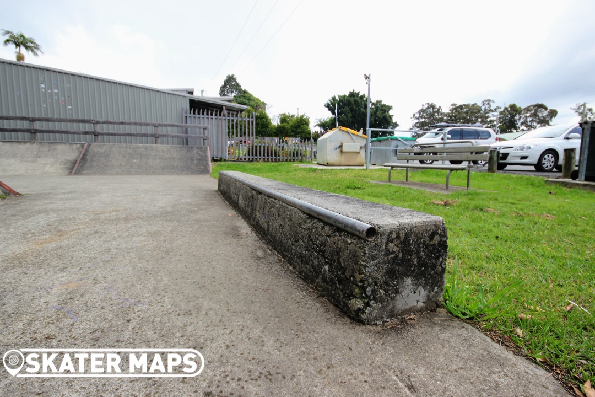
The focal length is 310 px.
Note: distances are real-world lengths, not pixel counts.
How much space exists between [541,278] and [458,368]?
1181 millimetres

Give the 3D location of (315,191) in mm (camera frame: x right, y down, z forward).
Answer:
(168, -70, 2928)

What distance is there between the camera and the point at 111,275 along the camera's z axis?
79.6 inches

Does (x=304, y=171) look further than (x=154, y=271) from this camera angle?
Yes

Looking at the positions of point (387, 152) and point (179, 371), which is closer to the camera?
point (179, 371)

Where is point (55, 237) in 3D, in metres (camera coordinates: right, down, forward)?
(-2.12, 0.34, 2.74)

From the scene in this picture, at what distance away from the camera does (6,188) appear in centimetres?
459

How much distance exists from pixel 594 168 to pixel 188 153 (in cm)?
1084

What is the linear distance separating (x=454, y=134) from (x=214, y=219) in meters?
12.6

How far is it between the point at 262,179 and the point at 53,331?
112 inches

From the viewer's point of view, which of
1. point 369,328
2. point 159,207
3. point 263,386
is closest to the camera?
point 263,386

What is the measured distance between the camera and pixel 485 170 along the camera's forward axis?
1080 centimetres

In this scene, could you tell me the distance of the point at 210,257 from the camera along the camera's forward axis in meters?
2.42

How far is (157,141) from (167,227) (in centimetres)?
963

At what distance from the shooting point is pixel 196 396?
1.09 metres

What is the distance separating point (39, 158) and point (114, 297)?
1011 centimetres

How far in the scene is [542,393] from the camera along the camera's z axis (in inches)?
44.4

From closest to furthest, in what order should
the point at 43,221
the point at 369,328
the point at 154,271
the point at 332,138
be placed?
1. the point at 369,328
2. the point at 154,271
3. the point at 43,221
4. the point at 332,138

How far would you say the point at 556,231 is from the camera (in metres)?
3.02

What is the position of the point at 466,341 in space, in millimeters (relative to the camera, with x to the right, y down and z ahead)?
(775, 654, 1431)

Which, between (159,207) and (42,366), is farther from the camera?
(159,207)

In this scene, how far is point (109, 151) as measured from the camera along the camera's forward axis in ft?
33.5

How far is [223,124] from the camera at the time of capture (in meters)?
14.1
